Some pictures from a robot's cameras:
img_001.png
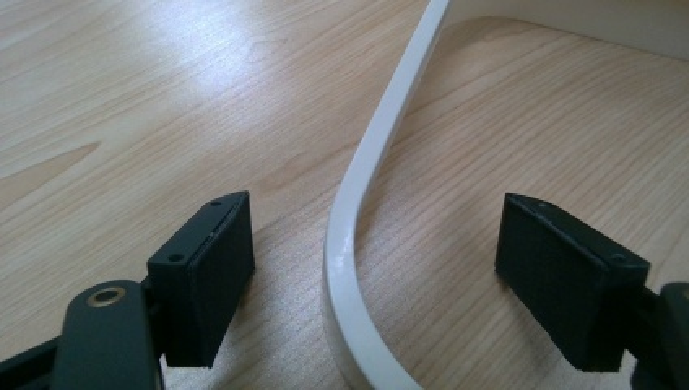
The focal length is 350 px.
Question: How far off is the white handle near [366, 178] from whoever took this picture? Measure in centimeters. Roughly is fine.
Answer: about 8 cm

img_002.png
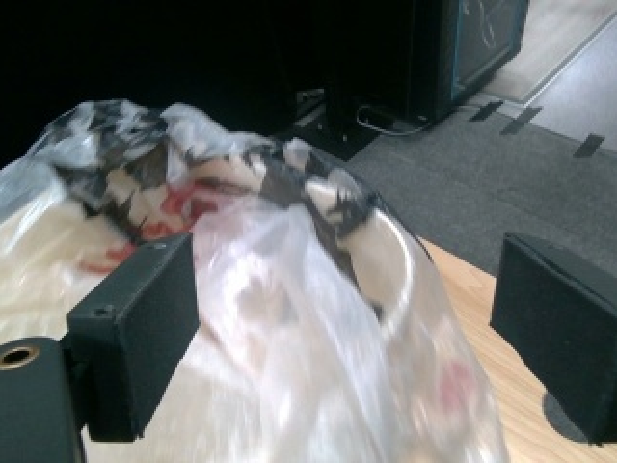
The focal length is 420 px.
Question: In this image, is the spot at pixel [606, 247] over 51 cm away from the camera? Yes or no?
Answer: yes

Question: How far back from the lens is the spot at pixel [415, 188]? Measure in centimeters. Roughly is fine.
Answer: about 148 cm

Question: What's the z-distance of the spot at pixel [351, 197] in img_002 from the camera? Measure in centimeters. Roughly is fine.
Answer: about 15 cm

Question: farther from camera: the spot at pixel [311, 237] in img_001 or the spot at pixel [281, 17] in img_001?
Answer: the spot at pixel [281, 17] in img_001

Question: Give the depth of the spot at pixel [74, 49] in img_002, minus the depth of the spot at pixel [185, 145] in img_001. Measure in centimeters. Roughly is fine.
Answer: 98 cm

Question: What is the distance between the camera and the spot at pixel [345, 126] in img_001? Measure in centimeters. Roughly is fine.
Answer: about 13 cm

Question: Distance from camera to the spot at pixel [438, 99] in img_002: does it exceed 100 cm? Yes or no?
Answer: yes

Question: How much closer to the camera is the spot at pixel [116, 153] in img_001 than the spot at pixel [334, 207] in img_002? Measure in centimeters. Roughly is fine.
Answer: 4 cm

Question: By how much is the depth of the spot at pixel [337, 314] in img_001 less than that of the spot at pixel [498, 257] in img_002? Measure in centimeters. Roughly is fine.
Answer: 118 cm

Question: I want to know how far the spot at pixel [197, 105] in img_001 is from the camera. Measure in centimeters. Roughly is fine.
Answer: about 14 cm

